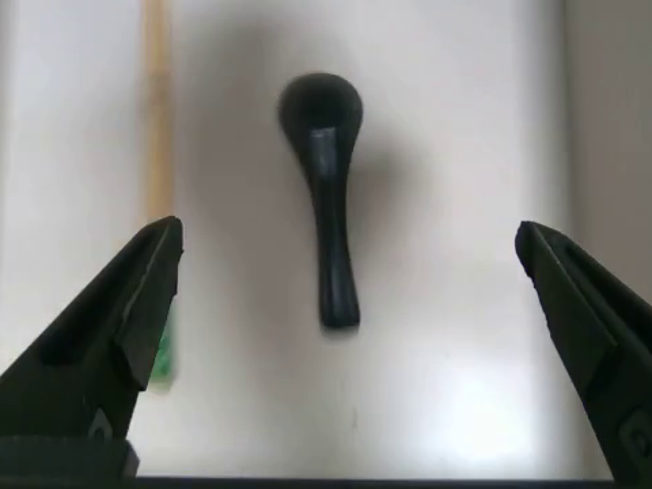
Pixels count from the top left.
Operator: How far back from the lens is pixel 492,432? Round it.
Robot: roughly 9 in
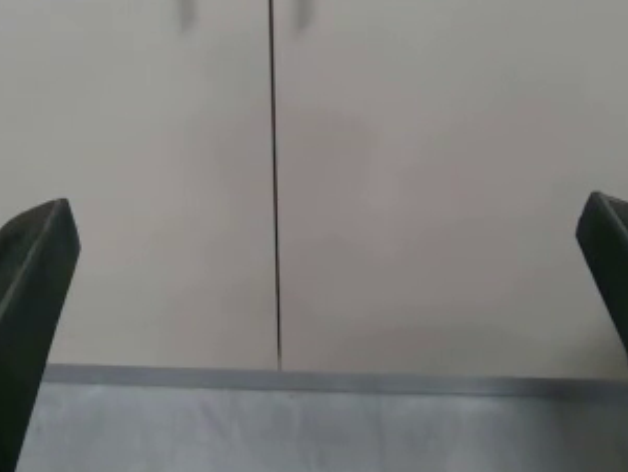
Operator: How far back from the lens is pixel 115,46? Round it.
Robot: roughly 20 in
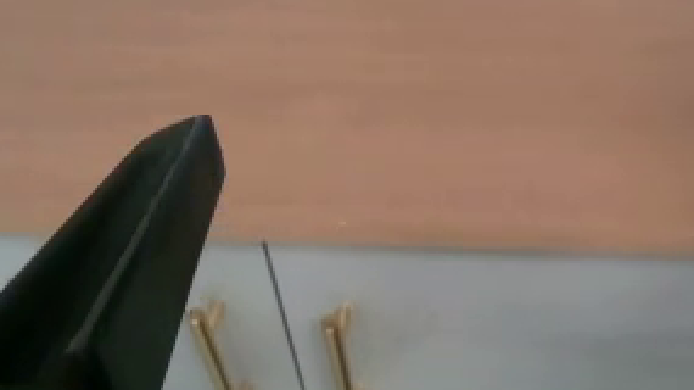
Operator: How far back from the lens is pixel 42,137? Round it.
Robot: roughly 20 in
